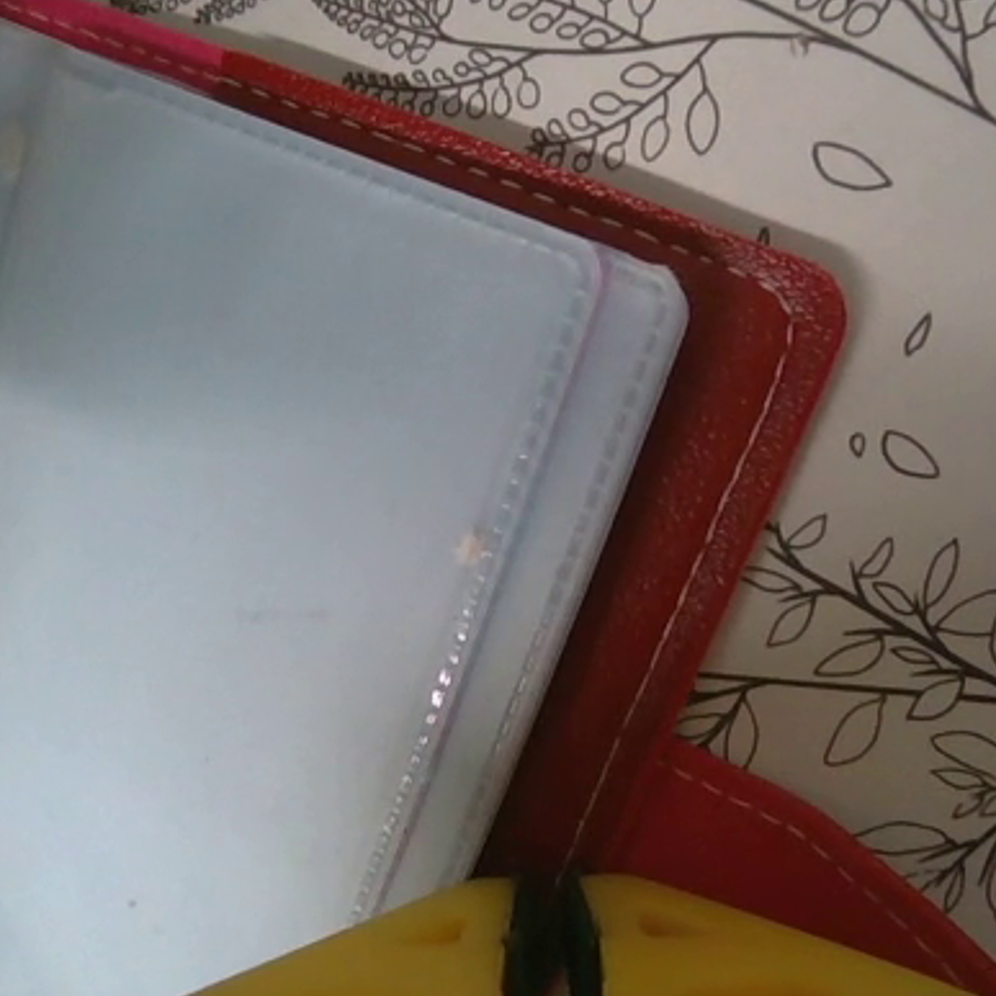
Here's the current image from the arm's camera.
What lateral offset separates the red cover at (611, 793) from the gripper's fingertips? I need it in mm. No need to be exact. Reply in plain English. -> 5 millimeters right to line up with the red cover at (611, 793).
